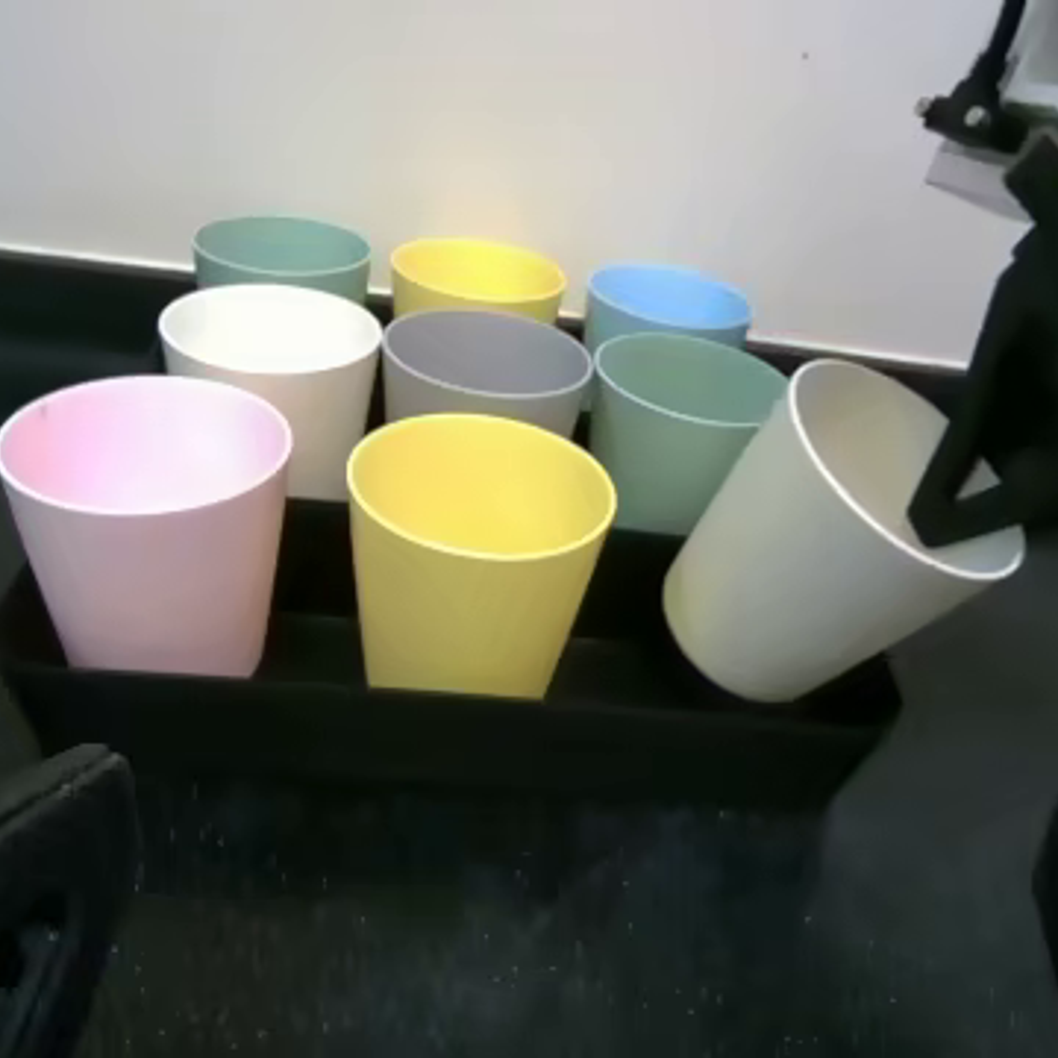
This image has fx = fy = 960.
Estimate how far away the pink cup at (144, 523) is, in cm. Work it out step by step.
Actual size ≈ 6.8 cm
Endpoints: (12, 515), (281, 532)
Apparent size = √((281 − 12)² + (532 − 515)²) = 270 px
Depth = focal length × actual size / apparent size = 960 × 6.8 / 270 = 24.2 cm
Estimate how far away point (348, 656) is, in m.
0.33
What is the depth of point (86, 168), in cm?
44.5
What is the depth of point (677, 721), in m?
0.26
